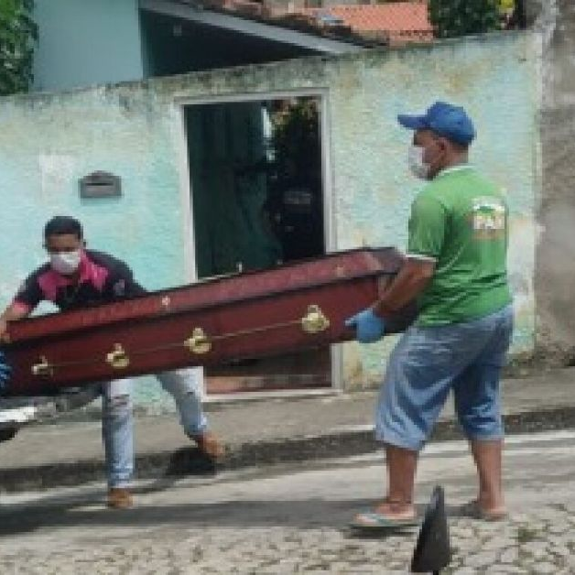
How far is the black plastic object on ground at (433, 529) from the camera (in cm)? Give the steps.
Endpoints: (441, 486), (419, 573)
Physical span ≈ 17.6 cm
Apparent span = √((441 − 419)² + (573 − 486)²) = 90 px
Focal length ≈ 1210 px
Distance = focal length × physical span / apparent span = 1210 × 17.6 / 90 = 236.6 cm
